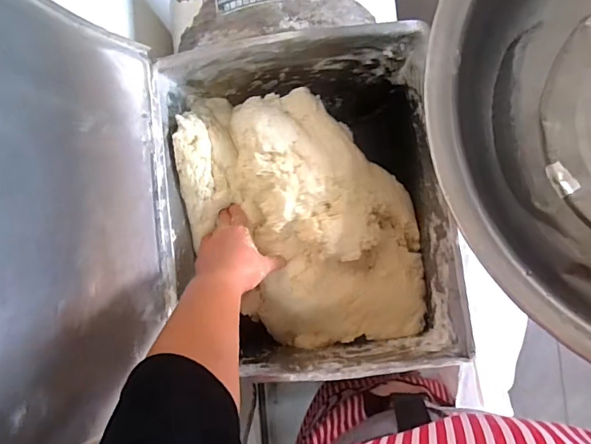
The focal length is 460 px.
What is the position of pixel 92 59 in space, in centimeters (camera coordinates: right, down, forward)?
(-21.0, -16.8, 47.5)

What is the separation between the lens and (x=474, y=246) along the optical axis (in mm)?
304

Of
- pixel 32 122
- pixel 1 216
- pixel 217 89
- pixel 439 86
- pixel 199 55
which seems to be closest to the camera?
pixel 439 86

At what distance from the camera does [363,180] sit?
59.7 cm

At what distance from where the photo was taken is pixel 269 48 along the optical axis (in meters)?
0.533

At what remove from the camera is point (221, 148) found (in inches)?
23.07

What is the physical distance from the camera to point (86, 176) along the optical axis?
45.2 centimetres

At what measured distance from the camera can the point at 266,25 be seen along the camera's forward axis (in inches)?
23.93

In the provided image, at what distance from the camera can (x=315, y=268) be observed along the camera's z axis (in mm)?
582

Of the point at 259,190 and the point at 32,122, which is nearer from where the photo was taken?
the point at 32,122

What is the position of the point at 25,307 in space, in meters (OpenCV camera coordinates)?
(-0.218, 0.070, 0.373)

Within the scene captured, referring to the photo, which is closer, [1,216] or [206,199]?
[1,216]

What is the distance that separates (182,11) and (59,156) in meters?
0.378

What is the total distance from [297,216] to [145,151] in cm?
19.3

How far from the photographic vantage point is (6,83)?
38.2 centimetres

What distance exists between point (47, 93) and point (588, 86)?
0.476 m

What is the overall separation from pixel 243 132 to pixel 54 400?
350mm

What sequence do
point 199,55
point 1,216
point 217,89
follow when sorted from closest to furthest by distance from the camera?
1. point 1,216
2. point 199,55
3. point 217,89

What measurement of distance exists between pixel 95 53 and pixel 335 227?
1.057 feet

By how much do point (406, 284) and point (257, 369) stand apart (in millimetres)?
225

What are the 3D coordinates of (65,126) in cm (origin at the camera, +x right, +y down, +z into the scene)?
(-21.7, -9.0, 43.4)

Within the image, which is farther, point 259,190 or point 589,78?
point 259,190

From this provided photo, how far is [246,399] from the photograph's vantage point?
0.861m
